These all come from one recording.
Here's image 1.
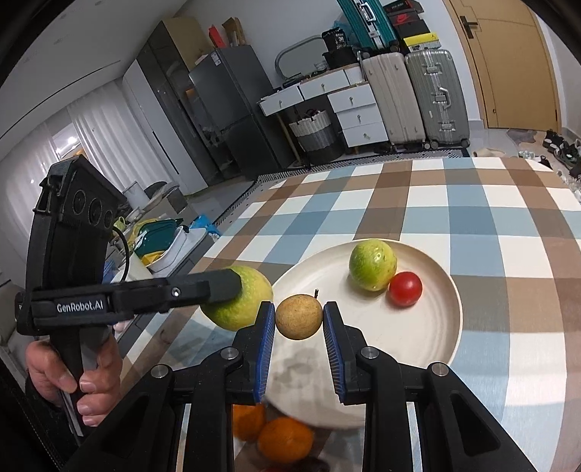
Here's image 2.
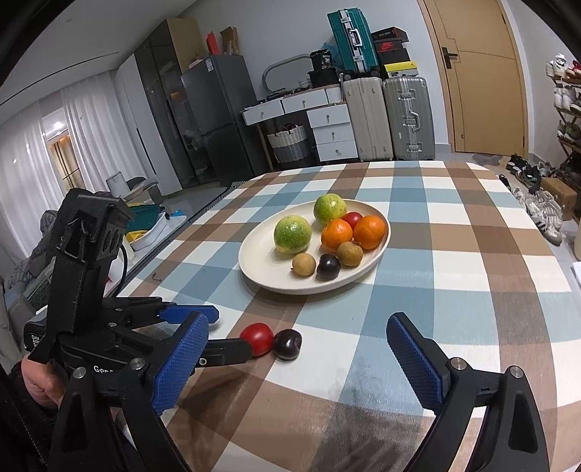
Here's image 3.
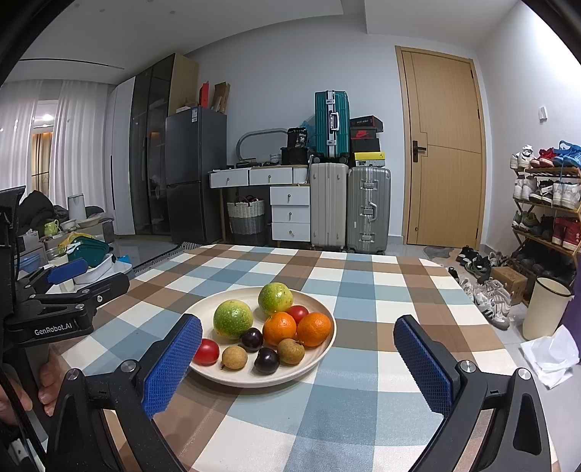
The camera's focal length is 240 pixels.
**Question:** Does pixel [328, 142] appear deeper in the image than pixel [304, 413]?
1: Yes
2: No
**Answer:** 1

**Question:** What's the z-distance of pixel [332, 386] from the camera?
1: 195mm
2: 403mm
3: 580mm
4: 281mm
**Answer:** 1

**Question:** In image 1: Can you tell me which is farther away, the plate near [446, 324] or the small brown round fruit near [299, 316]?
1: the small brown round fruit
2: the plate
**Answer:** 2

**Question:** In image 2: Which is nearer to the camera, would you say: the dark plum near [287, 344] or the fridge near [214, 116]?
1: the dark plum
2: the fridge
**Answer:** 1

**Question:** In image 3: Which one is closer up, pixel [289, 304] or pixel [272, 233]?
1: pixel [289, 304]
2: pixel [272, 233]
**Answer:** 1

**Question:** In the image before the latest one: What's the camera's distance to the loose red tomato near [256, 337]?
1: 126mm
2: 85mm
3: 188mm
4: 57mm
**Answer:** 3

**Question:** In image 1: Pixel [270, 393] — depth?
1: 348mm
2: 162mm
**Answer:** 2

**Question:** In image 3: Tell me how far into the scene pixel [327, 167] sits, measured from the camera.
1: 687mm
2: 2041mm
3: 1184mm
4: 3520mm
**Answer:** 2

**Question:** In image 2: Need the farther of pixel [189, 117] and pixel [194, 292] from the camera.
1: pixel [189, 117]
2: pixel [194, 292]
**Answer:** 1

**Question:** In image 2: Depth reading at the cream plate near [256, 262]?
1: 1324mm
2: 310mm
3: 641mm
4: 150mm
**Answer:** 2

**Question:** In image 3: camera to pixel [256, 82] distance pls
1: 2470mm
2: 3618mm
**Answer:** 1

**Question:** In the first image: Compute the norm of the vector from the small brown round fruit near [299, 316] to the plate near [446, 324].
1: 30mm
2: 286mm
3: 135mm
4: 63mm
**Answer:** 3

